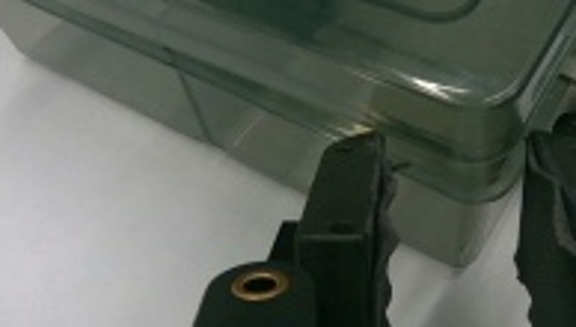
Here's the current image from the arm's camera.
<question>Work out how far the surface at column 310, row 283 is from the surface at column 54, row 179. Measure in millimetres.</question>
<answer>I get 99 mm.</answer>
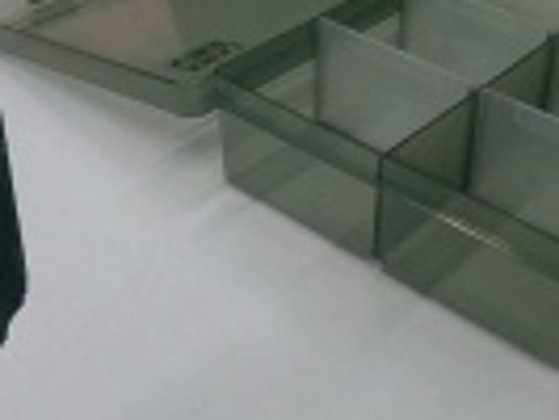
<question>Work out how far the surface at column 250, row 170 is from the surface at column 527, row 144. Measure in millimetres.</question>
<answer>I get 85 mm.</answer>
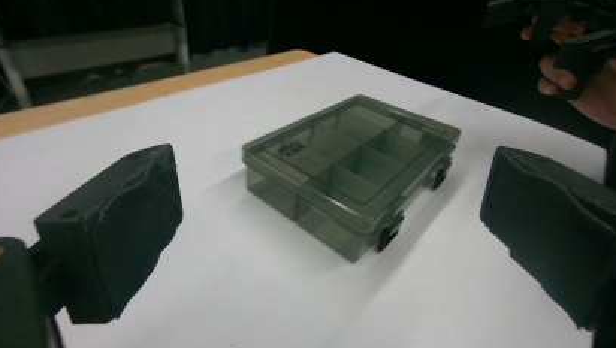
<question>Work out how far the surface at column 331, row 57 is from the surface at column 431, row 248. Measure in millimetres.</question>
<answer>I get 524 mm.</answer>
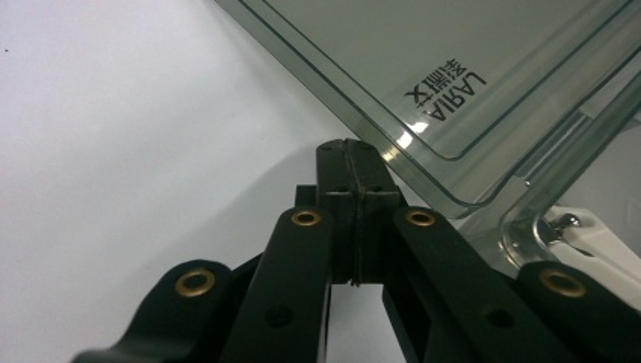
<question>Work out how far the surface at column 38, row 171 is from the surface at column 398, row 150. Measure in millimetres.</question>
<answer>I get 110 mm.</answer>
